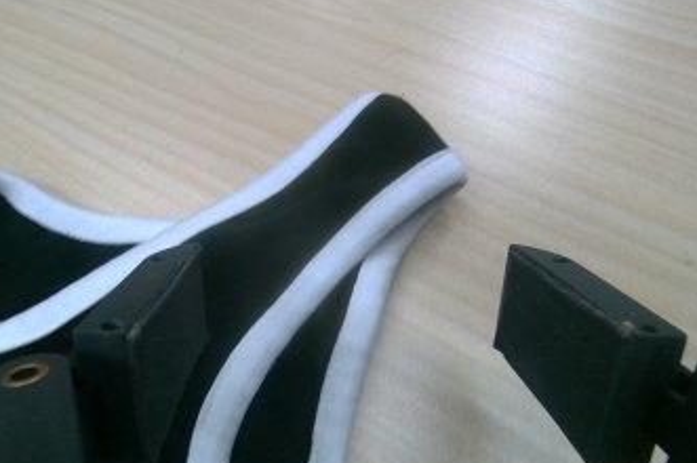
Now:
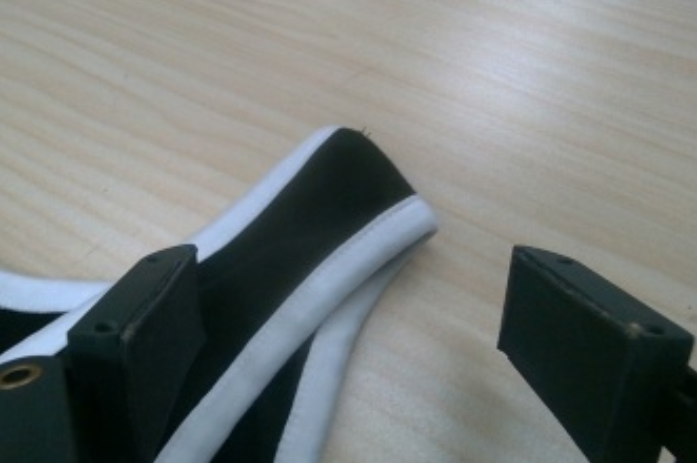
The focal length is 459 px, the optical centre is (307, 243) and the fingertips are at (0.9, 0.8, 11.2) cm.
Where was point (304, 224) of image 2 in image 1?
[349, 174]
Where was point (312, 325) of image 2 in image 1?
[354, 261]
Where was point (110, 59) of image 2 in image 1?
[165, 36]
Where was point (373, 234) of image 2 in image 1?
[407, 184]
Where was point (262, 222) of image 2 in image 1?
[310, 172]
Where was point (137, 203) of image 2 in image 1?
[195, 157]
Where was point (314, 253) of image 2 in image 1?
[360, 197]
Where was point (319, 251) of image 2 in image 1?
[363, 195]
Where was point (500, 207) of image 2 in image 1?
[520, 168]
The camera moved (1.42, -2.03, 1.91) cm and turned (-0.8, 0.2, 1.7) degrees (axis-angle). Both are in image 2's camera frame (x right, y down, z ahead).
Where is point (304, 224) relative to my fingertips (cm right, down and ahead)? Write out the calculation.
In image 1: (349, 174)
Lens distortion: small
Corrected for the turn = (349, 174) rotated by (0.8, -0.2, -1.7) degrees = (345, 166)
Shift in y = 166 − 224 = -58 px
Pixels from centre = 166 − 243 = -77 px
Depth = (focal length × move down − pixels from centre × move ahead) / shift = (459 × (-2.03) − (-77) × 1.91) / (-58) = (-931.77 − (-147.07)) / (-58) = -784.7 / (-58) = 13.5 cm
Right of the camera = (x − centre x) × depth / focal length = (304 − 307) × 13.5 / 459 = -0.1 cm
Down from the camera = (y − centre y) × depth / focal length = (224 − 243) × 13.5 / 459 = -0.6 cm
From the fingertips = (right, down, depth) − fingertips = (-0.1, -0.6, 13.5) − (0.9, 0.8, 11.2) = (-1.0, -1.4, 2.3) cm
Would closing now pinch that exact spot? no
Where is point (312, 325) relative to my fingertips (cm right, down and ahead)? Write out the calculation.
In image 1: (354, 261)
Lens distortion: small
Corrected for the turn = (354, 261) rotated by (0.8, -0.2, -1.7) degrees = (353, 253)
Shift in y = 253 − 325 = -72 px
Pixels from centre = 253 − 243 = 10 px
Depth = (focal length × move down − pixels from centre × move ahead) / shift = (459 × (-2.03) − 10 × 1.91) / (-72) = (-931.77 − 19.1) / (-72) = -950.87 / (-72) = 13.2 cm
Right of the camera = (x − centre x) × depth / focal length = (312 − 307) × 13.2 / 459 = 0.1 cm
Down from the camera = (y − centre y) × depth / focal length = (325 − 243) × 13.2 / 459 = 2.4 cm
From the fingertips = (right, down, depth) − fingertips = (0.1, 2.4, 13.2) − (0.9, 0.8, 11.2) = (-0.8, 1.6, 2.0) cm
Would closing now pinch that exact spot? no
